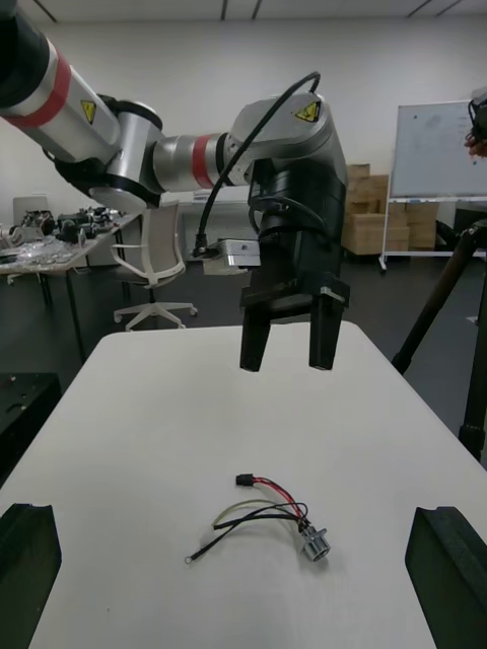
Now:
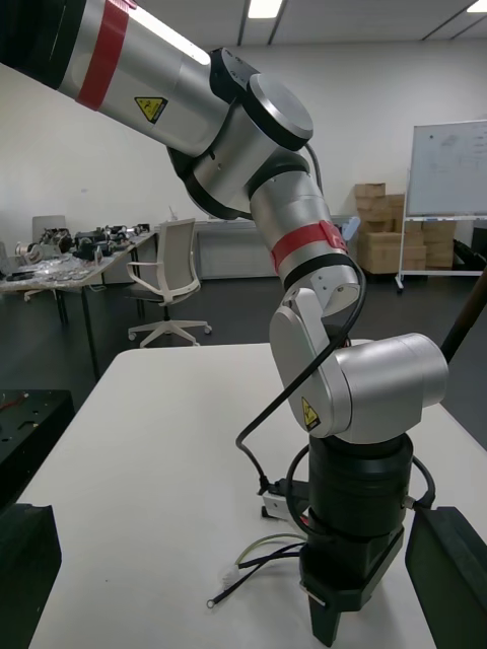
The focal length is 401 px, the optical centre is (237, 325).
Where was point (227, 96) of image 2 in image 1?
moved
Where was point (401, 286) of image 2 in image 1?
[384, 267]
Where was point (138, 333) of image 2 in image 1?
[124, 315]
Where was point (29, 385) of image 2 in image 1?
[16, 369]
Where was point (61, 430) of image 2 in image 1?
[49, 412]
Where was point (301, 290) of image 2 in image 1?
moved
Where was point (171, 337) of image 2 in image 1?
[157, 319]
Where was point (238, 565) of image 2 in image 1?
[214, 526]
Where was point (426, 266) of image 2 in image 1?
[409, 247]
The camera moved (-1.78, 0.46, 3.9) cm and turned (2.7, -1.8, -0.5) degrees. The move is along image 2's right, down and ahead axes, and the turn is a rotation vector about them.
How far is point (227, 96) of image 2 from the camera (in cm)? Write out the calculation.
Match in image 1: it moved, so can't triangulate
Depth ≈ 34.5 cm
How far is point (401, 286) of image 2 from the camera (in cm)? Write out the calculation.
Match in image 1: (384, 267)
Lens distortion: small
With the camera's turn undone = (384, 267) rotated by (-2.7, 1.8, 0.5) degrees = (398, 287)
Shift in x = 398 - 401 = -3 px, too small to triangulate
Depth ≈ 452.8 cm
